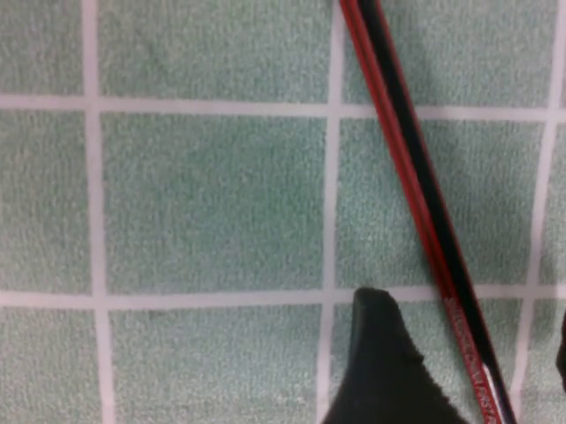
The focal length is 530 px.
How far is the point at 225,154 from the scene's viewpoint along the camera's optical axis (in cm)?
10.7

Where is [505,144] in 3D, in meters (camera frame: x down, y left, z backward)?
(-0.016, -0.048, -0.114)

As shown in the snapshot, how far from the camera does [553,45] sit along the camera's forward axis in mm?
114

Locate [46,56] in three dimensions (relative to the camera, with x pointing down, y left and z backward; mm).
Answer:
(-30, 43, -102)

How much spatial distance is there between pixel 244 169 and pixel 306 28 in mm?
30

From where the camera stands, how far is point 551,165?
0.384ft

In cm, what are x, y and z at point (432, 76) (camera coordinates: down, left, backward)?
(-2.9, -3.2, -11.0)

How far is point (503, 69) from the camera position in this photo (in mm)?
114

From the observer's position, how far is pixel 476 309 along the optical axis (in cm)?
11.5

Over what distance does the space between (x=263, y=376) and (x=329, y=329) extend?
18 mm

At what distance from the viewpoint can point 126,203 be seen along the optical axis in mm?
107

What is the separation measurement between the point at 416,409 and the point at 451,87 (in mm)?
71

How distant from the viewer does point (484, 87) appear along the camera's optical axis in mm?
114

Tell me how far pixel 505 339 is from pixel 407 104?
0.059m

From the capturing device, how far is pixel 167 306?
0.113 meters

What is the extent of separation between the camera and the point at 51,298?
0.110 metres

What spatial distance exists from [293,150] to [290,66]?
1.6 cm
